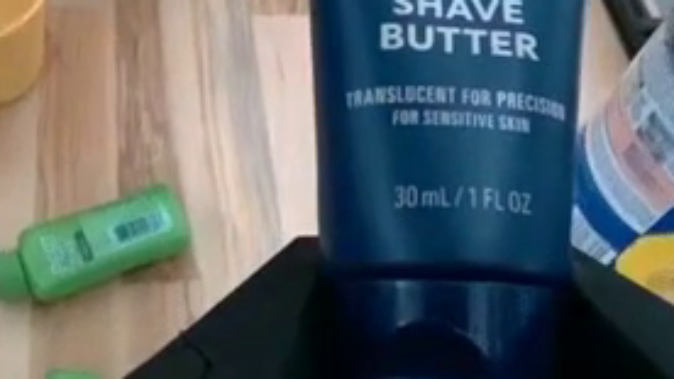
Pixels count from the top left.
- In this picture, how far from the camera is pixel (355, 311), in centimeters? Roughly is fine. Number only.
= 9
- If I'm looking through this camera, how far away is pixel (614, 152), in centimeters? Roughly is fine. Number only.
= 40
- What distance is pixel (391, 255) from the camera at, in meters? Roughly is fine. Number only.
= 0.09
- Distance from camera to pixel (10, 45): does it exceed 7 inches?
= yes
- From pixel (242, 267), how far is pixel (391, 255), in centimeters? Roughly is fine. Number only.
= 35
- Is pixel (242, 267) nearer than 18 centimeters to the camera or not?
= no
